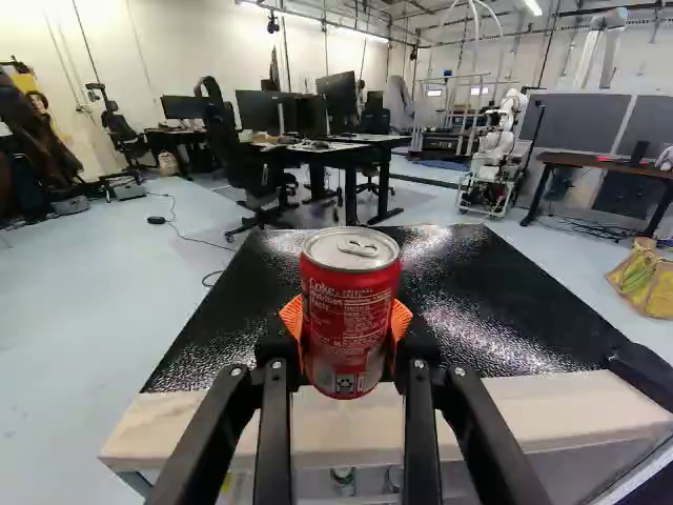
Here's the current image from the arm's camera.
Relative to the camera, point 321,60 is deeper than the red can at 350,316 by 5.73 meters.
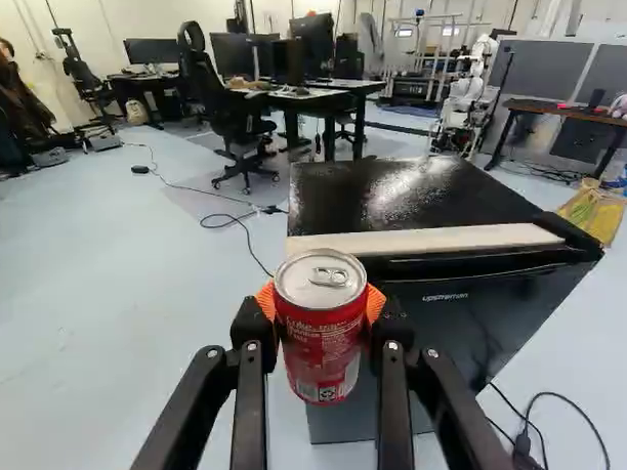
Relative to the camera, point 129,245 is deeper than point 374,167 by 1.07 meters.
